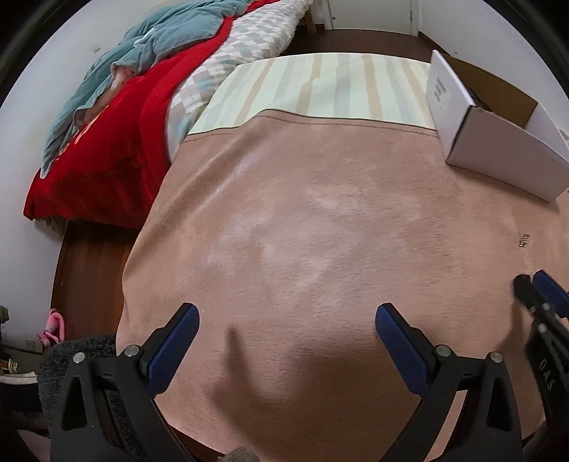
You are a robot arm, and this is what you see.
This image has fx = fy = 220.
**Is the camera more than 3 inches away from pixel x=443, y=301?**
Yep

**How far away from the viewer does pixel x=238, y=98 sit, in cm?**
24.8

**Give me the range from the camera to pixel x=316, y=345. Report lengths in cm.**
13.0

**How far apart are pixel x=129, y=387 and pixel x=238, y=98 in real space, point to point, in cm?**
31.6

